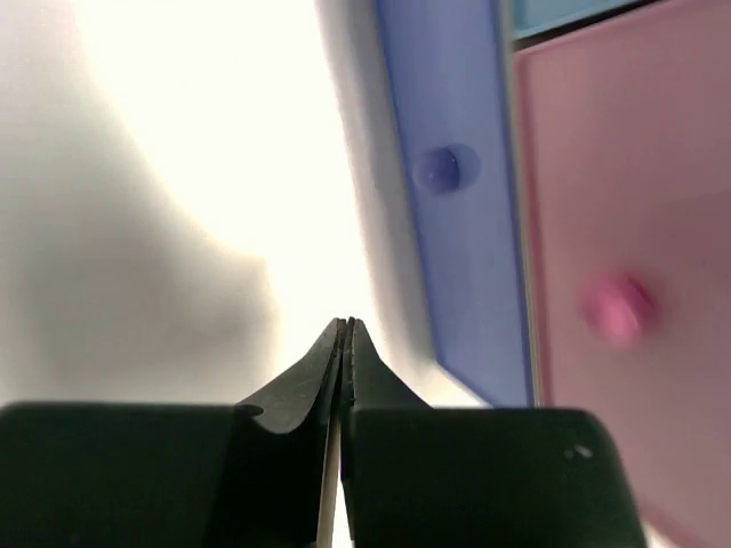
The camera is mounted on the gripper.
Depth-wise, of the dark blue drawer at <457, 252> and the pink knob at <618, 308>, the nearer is the pink knob.
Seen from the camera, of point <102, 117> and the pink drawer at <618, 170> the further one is point <102, 117>.
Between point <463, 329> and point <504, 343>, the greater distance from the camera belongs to point <463, 329>.
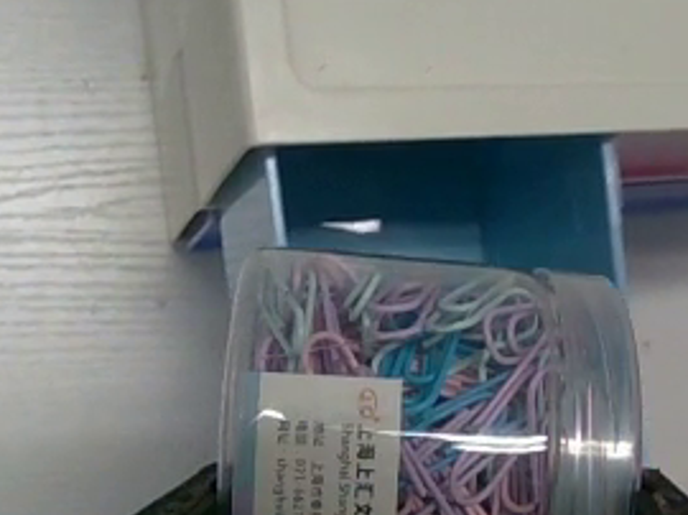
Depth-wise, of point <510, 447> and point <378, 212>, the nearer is point <510, 447>.
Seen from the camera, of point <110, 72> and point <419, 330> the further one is point <110, 72>.
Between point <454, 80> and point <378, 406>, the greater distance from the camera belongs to point <454, 80>.
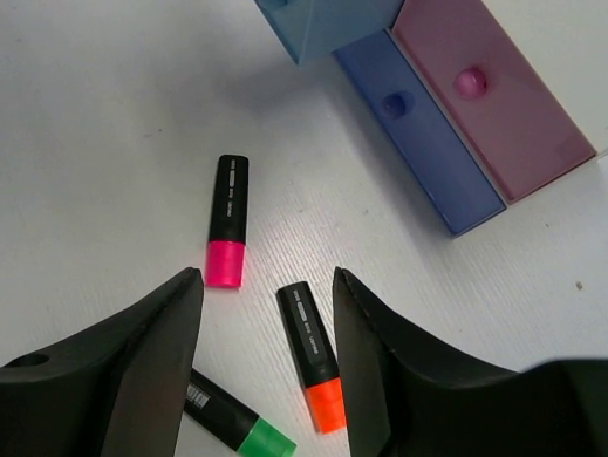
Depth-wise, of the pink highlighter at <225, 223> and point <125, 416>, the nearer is point <125, 416>.
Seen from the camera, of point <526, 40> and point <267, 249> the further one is point <267, 249>.
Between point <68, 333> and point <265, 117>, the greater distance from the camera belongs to point <265, 117>.
